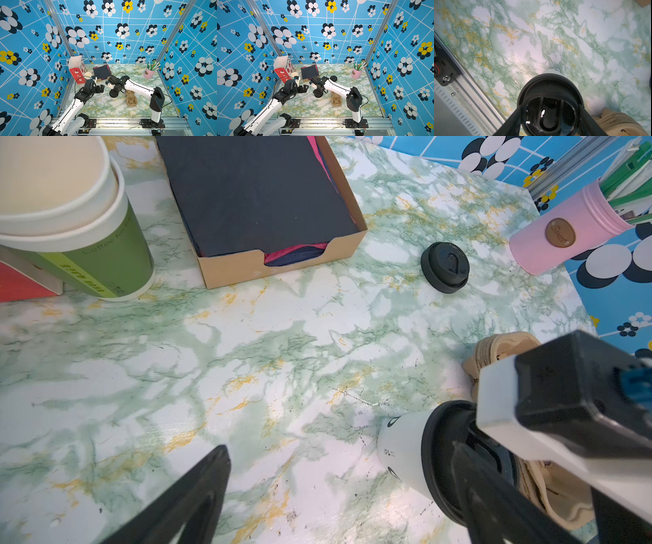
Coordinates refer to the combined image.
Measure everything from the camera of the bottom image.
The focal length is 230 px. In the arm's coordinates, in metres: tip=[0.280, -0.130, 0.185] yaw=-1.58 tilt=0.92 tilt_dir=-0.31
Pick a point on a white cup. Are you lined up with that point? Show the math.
White cup: at (399, 453)
Where the gripper would land if it went straight down: (277, 440)
Gap right in the image ~ 0.113 m
Gap up in the image ~ -0.011 m
Image right, in the arm's axes = (cos(yaw), sin(yaw)) = (cos(-1.58), sin(-1.58)) = (-0.009, -1.000)
Image up, in the arm's axes = (-sin(yaw), cos(yaw)) = (1.000, -0.009)
Move = gap right * image right + gap up * image up = 0.113 * (-0.009, -1.000) + (-0.011) * (1.000, -0.009) = (-0.012, -0.113) m
Target = tip + move = (0.280, -0.130) + (-0.012, -0.113) = (0.268, -0.243) m
Distance to move = sqrt((-0.012)**2 + (-0.113)**2) = 0.114 m
Lined up (within 0.02 m)? 0.114 >= 0.02, so no
